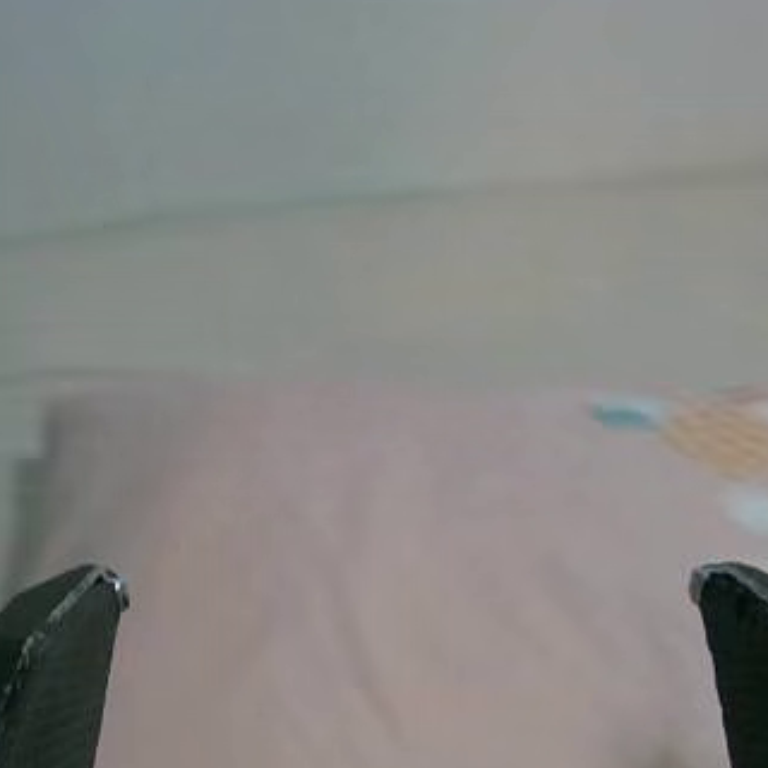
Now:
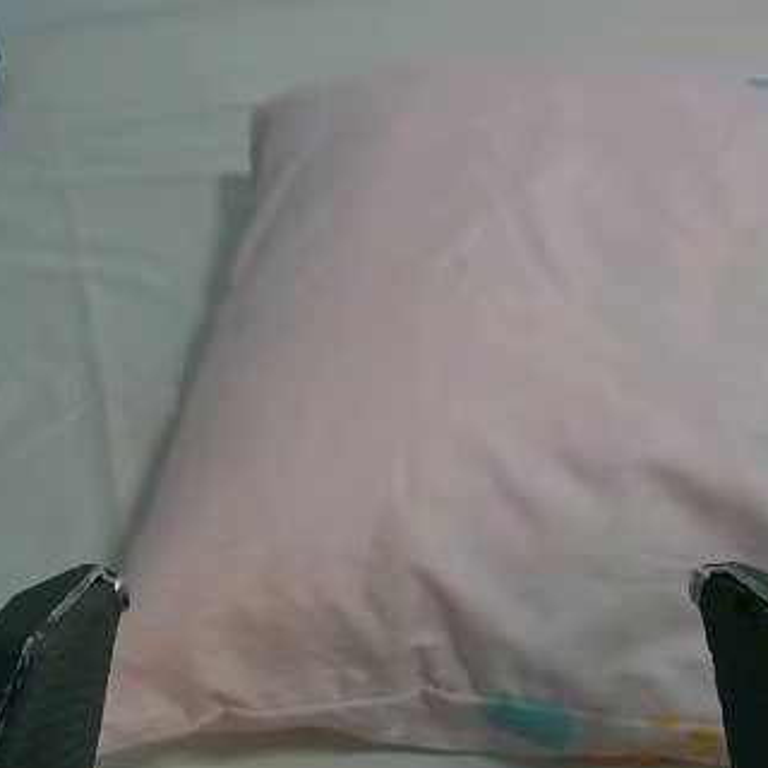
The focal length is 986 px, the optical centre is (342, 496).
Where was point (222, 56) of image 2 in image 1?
[28, 303]
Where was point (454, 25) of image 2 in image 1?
[281, 266]
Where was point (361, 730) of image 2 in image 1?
out of view
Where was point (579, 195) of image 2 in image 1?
[407, 587]
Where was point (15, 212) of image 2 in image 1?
out of view
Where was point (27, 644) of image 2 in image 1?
on the gripper
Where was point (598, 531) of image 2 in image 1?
out of view
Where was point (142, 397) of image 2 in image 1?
out of view
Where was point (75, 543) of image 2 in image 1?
out of view
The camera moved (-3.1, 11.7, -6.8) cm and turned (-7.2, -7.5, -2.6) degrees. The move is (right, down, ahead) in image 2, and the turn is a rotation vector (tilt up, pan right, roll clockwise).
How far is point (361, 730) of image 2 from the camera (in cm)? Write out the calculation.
Match in image 1: out of view, so can't triangulate
Depth ≈ 38.7 cm
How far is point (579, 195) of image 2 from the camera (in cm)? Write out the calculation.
Match in image 1: (407, 587)
Lens distortion: small
With the camera's turn undone = (407, 587) rotated by (7.2, 7.5, 2.6) degrees = (537, 469)
Parallax in y = 469 - 195 = 274 px
Pixels from centre = 469 - 496 = -27 px
Depth = (focal length × move down - pixels from centre × move ahead) / parallax = (986 × 11.7 - (-27) × (-6.8)) / 274 = (11536.2 - 183.6) / 274 = 11352.6 / 274 = 41.4 cm
